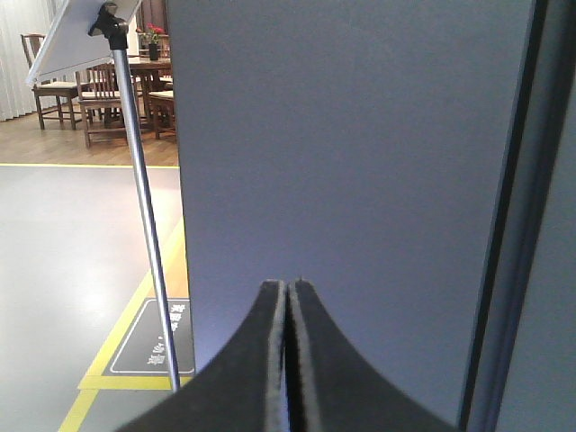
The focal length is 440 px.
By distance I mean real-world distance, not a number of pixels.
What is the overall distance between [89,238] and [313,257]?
85.74 inches

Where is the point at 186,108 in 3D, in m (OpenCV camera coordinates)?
(-0.111, -0.105, 0.499)

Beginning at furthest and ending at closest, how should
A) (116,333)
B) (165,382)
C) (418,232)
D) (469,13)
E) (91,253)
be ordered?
(91,253) → (116,333) → (165,382) → (418,232) → (469,13)

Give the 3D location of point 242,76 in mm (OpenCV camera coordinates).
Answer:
(-48, -137, 488)

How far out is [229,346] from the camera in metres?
0.08

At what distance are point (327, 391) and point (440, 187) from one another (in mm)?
493

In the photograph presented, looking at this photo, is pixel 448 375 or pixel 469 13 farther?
pixel 448 375

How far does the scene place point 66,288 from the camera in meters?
1.98

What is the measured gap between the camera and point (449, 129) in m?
0.51

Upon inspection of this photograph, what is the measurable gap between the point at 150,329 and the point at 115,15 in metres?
1.24

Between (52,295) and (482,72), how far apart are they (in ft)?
6.42

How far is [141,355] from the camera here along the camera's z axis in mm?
1559

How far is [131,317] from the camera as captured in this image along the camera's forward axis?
1765mm

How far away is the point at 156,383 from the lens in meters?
1.43

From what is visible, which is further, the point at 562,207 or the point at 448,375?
the point at 448,375

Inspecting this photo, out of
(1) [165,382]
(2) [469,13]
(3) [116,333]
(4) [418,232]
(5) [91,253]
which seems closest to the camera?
(2) [469,13]

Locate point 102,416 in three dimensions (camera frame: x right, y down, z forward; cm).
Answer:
(-53.7, 62.4, 131.5)

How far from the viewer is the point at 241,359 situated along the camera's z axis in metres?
0.08

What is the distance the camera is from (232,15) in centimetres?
46.7

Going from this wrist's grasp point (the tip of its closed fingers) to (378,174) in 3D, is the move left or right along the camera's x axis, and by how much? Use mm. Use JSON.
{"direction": "right", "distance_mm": 108}

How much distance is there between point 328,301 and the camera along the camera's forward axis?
0.58m

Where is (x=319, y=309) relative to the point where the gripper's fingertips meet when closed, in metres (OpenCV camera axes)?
(0.007, -0.006, -0.020)

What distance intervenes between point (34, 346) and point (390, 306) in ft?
4.96

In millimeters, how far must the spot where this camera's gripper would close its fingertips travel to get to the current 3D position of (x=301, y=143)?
404

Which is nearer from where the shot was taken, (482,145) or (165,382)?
(482,145)

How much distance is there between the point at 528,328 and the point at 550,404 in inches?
5.26

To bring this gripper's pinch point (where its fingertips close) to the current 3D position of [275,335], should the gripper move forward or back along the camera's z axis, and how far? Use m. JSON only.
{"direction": "back", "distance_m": 0.032}
